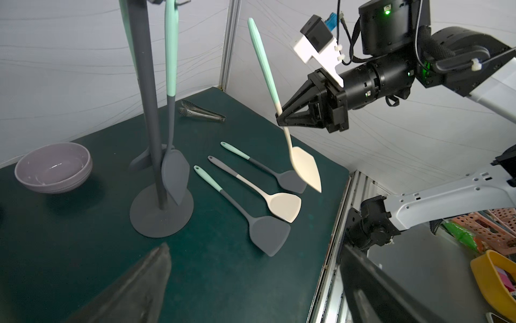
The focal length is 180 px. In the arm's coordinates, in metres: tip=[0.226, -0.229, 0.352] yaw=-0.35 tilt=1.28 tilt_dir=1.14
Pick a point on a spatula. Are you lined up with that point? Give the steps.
Spatula: at (269, 230)
Going straight down, the gripper lands: below the image
Error right in the image ≈ 0.122 m
Error up in the image ≈ 0.170 m
Image right, in the arm's axes = (cos(yaw), sin(yaw)) = (cos(-0.35), sin(-0.35)) = (0.939, -0.343)
Image up, in the arm's axes = (-sin(yaw), cos(yaw)) = (0.343, 0.939)
Move = error right × image right + error up × image up = 0.122 × (0.939, -0.343) + 0.170 × (0.343, 0.939) = (0.173, 0.118) m
New position = tip + move = (0.226, -0.229) + (0.173, 0.118) = (0.399, -0.111) m
Distance to move = √(0.173² + 0.118²) = 0.209 m
Lined up (within 0.02 m)? 0.209 ≥ 0.02, so no
